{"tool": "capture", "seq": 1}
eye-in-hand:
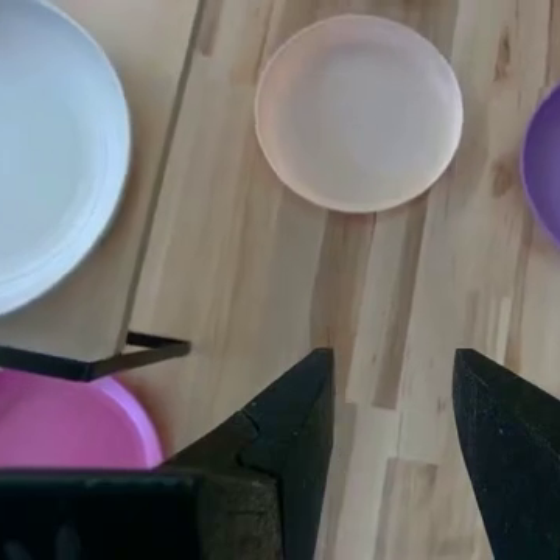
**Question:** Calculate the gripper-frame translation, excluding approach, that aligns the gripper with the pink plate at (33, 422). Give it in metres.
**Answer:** left 0.283, then down 0.198

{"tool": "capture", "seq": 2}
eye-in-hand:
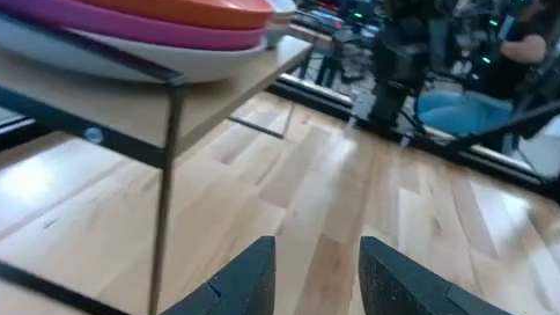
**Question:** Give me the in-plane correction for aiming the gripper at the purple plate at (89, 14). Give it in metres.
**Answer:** left 0.097, then up 0.071

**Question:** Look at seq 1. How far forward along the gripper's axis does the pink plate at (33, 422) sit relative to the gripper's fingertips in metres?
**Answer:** 0.260

